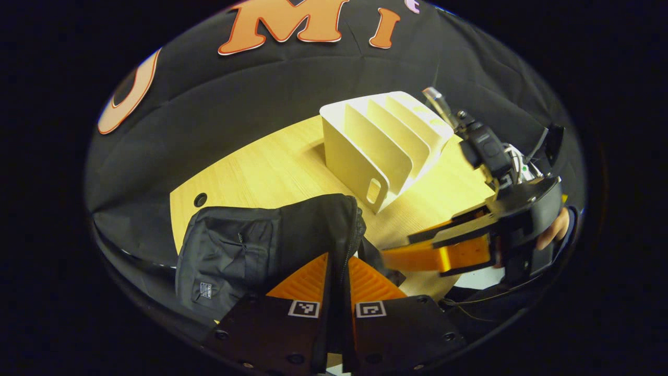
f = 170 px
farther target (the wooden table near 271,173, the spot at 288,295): The wooden table near 271,173.
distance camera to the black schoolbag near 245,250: 25.9cm.
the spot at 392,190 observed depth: 41.3cm.
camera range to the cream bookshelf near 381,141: 33.8cm.
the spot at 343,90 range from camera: 55.0cm.
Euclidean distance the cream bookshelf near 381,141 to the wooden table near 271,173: 30.5cm.
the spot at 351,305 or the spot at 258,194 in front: The spot at 351,305.
